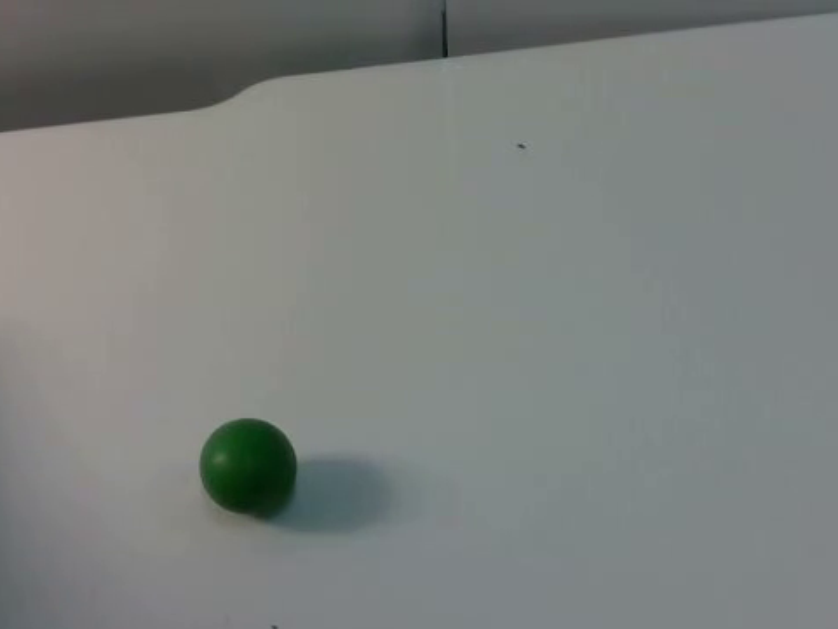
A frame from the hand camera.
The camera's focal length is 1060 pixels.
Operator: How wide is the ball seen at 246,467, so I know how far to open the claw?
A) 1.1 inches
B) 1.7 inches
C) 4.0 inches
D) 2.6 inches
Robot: B)
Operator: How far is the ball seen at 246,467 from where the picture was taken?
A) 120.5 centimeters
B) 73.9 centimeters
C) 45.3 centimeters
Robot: C)
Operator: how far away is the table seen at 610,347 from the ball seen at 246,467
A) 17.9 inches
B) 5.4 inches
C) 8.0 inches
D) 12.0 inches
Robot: C)
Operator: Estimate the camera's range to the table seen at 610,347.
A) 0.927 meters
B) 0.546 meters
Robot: B)
